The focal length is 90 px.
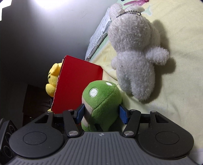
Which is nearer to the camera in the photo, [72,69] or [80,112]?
[80,112]

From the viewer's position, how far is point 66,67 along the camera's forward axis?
250 mm

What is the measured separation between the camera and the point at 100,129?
0.116 m

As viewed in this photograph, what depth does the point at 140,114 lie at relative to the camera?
8.6cm

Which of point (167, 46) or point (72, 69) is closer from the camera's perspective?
point (167, 46)

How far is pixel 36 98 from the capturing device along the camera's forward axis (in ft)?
7.536

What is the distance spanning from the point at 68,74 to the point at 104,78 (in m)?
0.104

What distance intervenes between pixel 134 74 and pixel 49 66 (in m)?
1.298

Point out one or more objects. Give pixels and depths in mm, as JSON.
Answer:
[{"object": "green plush", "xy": [101, 101], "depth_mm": 117}, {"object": "white fleecy rabbit", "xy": [134, 53], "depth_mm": 108}]

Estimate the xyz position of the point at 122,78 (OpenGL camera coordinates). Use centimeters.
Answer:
(2.9, 0.6, -13.7)

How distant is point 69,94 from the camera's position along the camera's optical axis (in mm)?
234

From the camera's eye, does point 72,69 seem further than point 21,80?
No

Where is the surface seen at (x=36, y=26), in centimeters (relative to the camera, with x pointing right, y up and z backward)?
(-51.4, 44.5, -50.9)

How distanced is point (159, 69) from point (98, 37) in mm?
365

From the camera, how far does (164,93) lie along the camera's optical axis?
0.099m

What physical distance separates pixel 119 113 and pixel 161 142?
0.285 ft

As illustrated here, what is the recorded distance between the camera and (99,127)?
0.384 ft

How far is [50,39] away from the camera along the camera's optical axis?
2.219ft
